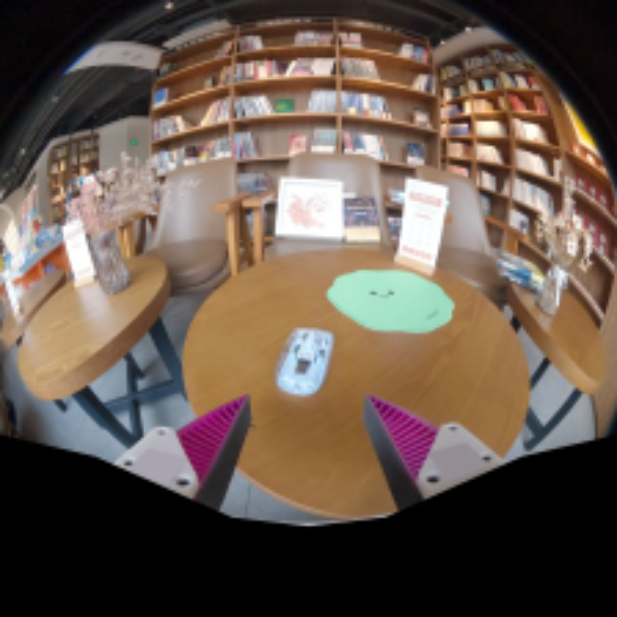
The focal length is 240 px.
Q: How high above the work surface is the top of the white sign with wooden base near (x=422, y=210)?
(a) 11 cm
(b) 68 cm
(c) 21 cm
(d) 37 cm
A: c
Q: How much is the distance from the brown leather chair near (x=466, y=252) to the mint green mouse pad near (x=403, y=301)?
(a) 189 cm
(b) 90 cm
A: b
